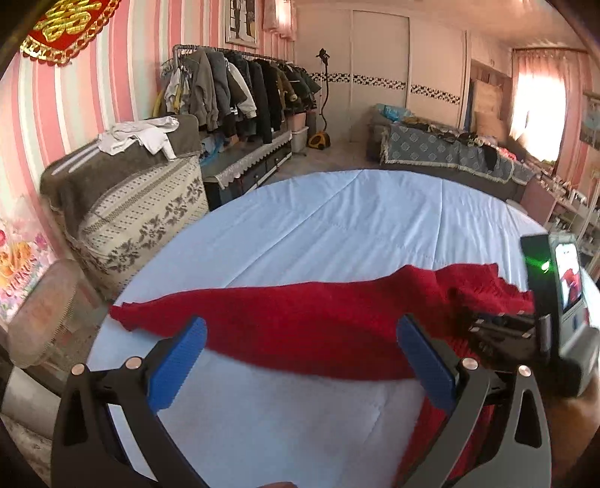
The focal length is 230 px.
Query: In this image, which is closer: the surface at (x=316, y=261) or the surface at (x=204, y=230)? Tell me briefly.
Result: the surface at (x=316, y=261)
Query: Tell me the distance from the viewpoint to the surface at (x=231, y=56). Use inches. Tell me briefly.
Result: Looks like 45.1 in.
Query: Is distance camera to the surface at (x=208, y=368) smaller than 20 in?
Result: Yes.
Query: How far back from the lens is the surface at (x=149, y=219), in inches? Tell me briefly.
Result: It's roughly 34.5 in from the lens.
Query: Tell me if the surface at (x=299, y=323) is beyond 4 in from the camera.
Result: Yes.
Query: Now find how far the surface at (x=231, y=56) is from the surface at (x=204, y=230). Use inches. Tell me briefly.
Result: Just about 60.1 in.
Query: How far from the camera would you say the surface at (x=407, y=122) is, in inches? Tell me briefly.
Result: Around 69.3 in.
